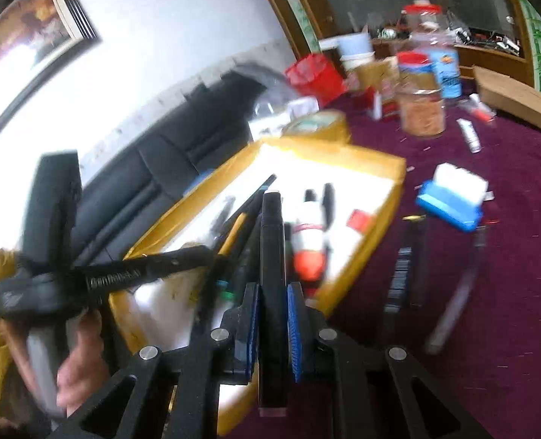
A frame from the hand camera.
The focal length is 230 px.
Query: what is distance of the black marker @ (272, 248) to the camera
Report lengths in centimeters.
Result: 14.0 cm.
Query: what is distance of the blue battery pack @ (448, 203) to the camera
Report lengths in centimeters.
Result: 17.8 cm.
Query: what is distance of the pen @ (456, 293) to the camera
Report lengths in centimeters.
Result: 13.8 cm.
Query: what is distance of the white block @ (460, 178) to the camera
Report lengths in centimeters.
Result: 17.6 cm.
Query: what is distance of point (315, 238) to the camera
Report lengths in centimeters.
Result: 18.8 cm.
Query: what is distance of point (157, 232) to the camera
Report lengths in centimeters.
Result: 28.1 cm.
